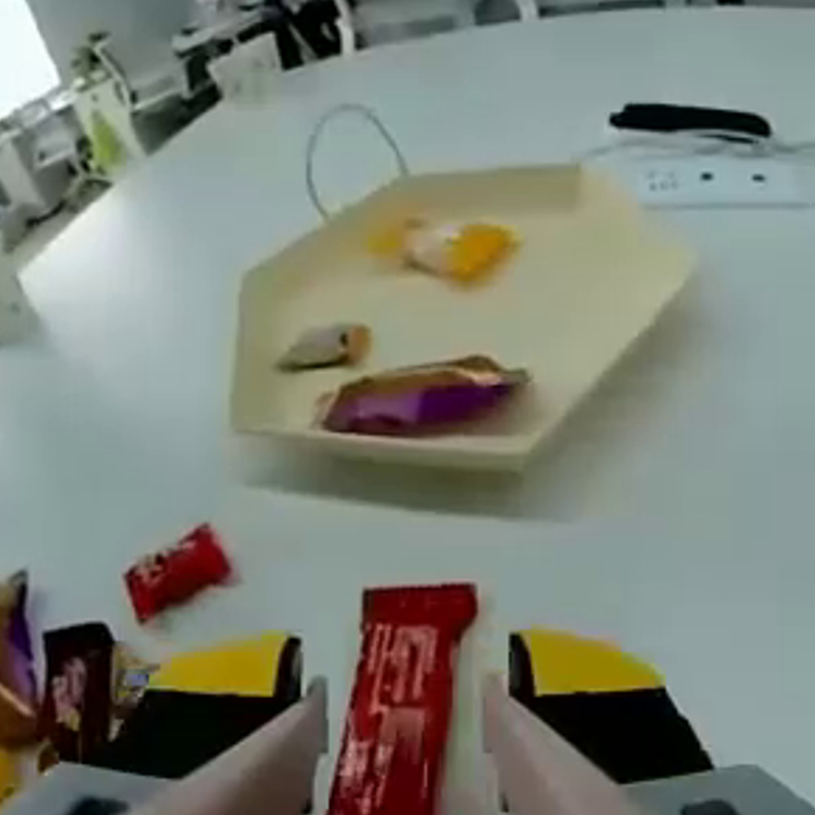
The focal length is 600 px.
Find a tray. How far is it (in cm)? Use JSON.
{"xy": [594, 274], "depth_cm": 26.5}
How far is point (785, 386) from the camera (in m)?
0.194
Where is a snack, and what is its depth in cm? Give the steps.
Pixel: (411, 400)
Edge pixels: (318, 418), (525, 380)
Size in pixels = √((525 - 318)² + (418 - 380)²) = 210 px
True size ≈ 7.7 cm
Depth = focal length × true size / size in pixels = 600 × 7.7 / 210 = 22.0 cm
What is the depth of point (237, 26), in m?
3.101
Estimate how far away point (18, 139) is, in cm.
342.9
